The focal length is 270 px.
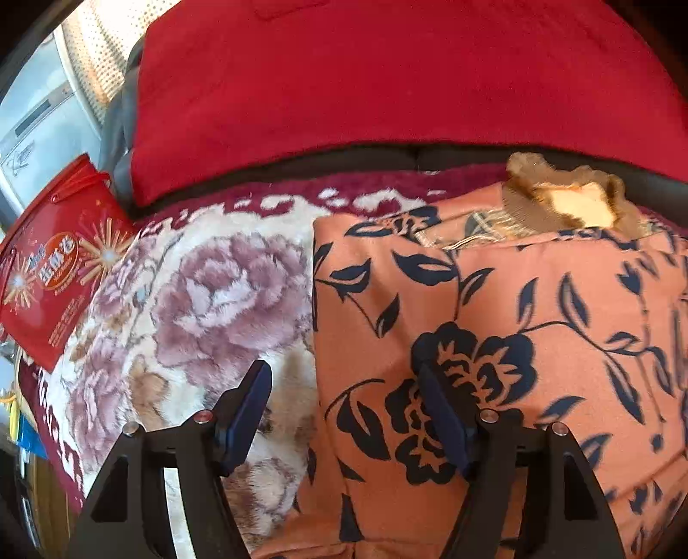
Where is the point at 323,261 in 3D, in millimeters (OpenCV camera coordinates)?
(-10, -17, 130)

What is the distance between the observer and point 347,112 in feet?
0.868

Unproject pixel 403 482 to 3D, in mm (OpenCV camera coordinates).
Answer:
(24, 74, 83)

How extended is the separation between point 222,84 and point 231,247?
30.6 cm

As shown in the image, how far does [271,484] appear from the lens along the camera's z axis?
11.5 centimetres

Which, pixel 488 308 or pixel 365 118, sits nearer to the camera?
pixel 488 308

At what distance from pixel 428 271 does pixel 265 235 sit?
0.157 meters

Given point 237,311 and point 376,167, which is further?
point 376,167

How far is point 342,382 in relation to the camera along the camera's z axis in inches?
4.28

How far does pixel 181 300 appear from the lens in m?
0.192

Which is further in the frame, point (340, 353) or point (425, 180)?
point (425, 180)

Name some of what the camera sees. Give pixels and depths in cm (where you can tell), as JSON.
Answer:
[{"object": "red printed box", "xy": [52, 267]}, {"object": "plush floral blanket", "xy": [207, 301], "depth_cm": 18.7}, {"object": "large red cushion", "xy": [387, 73], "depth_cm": 22.9}]

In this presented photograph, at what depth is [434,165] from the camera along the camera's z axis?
265mm

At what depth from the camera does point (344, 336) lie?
116mm

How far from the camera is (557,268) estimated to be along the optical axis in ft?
0.281

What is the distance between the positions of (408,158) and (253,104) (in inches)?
9.07

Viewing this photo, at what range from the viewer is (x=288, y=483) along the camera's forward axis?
0.116 metres

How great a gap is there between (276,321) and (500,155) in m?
0.293
